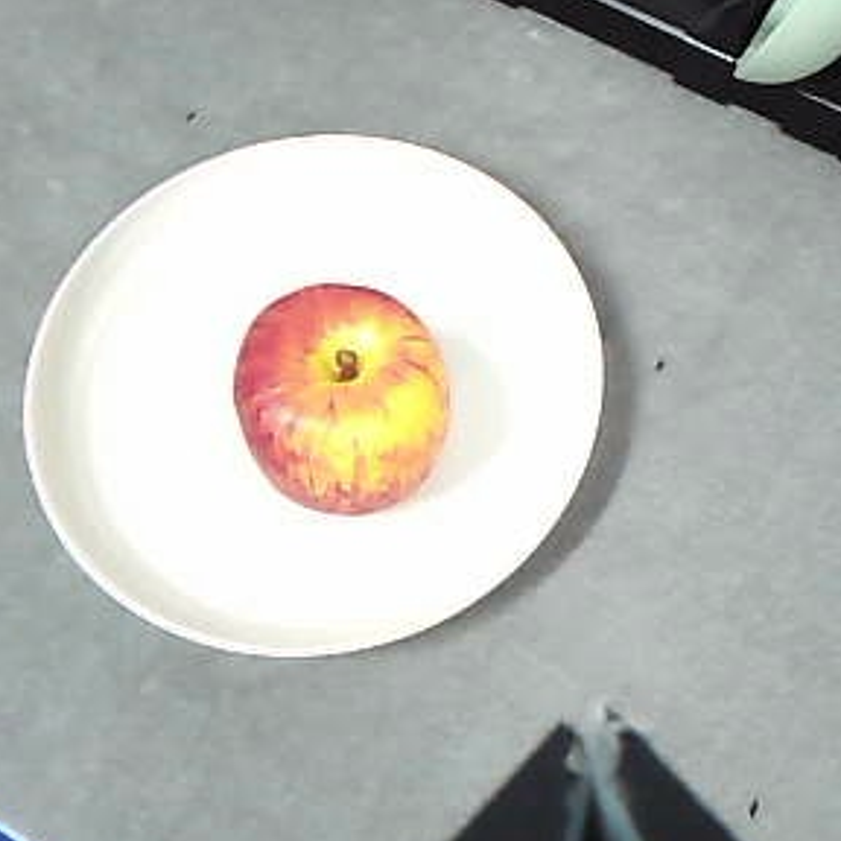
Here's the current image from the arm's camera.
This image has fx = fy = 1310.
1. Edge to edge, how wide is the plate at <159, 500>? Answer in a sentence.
The span of the plate at <159, 500> from edge to edge is 19.9cm.
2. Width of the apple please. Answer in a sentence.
A grasp on the apple requires a jaw opening of about 6.6cm.
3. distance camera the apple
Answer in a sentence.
Relative to the camera, the apple sits at a depth of 42.3cm.
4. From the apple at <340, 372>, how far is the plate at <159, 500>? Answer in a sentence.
The distance from the apple at <340, 372> to the plate at <159, 500> is 8.9cm.
